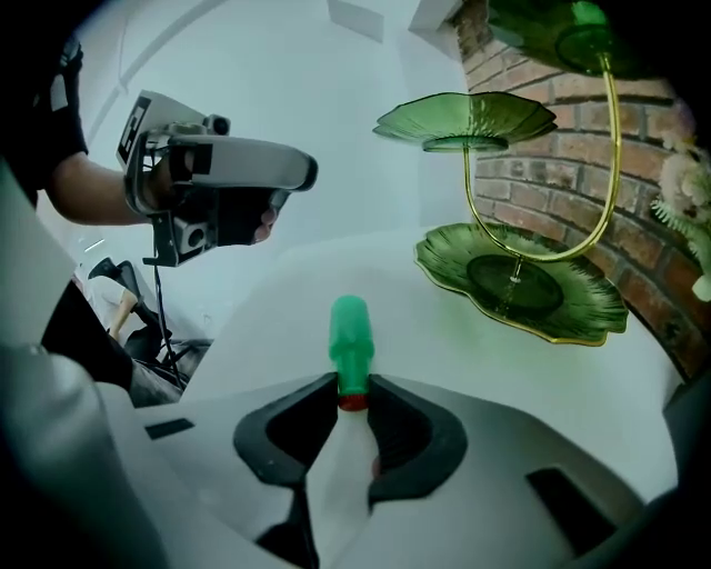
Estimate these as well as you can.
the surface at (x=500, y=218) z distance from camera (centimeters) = 36.7
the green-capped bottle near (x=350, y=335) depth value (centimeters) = 12.4
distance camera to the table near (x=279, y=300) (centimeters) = 23.8
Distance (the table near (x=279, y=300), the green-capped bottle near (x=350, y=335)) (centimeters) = 16.0
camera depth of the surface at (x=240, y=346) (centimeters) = 17.4
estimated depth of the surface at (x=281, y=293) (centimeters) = 25.3
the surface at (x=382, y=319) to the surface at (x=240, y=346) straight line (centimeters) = 17.1
